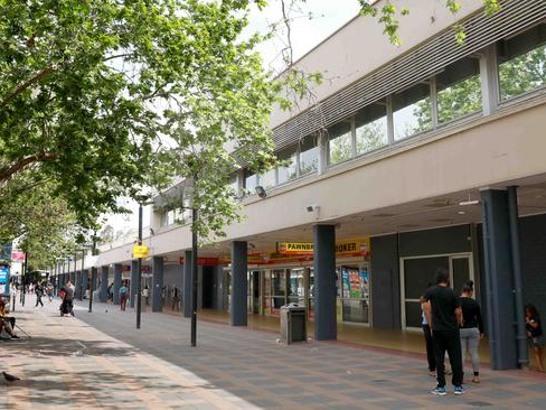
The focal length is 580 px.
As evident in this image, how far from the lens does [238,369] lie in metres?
11.0

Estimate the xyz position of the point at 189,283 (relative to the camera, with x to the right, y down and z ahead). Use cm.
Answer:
(-411, 389, 2844)

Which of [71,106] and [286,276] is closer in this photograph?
[71,106]

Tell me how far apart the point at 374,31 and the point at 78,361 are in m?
9.94

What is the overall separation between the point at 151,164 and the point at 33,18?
167 inches

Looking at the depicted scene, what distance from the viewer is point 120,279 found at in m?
46.4

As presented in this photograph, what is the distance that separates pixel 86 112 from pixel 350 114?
8183 millimetres

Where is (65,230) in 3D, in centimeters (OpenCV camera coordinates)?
(-861, 104, 2369)

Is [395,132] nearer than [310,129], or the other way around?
[395,132]

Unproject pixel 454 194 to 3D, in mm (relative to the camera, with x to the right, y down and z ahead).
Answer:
(3649, -214, 11862)

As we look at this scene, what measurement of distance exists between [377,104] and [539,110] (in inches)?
217

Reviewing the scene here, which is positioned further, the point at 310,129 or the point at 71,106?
the point at 310,129

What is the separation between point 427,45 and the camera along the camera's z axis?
472 inches

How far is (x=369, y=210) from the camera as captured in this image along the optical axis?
14.2 metres

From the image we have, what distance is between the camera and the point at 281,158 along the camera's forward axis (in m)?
20.3

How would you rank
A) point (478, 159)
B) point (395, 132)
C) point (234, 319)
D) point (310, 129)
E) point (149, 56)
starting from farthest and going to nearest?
point (234, 319), point (310, 129), point (395, 132), point (478, 159), point (149, 56)

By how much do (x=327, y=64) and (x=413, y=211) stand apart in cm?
477

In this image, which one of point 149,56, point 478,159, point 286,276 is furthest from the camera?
point 286,276

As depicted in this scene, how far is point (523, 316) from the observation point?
1060 centimetres

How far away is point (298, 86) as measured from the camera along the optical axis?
875 cm

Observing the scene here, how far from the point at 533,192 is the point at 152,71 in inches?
308

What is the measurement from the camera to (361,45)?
1429 cm

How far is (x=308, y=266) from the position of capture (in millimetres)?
25118
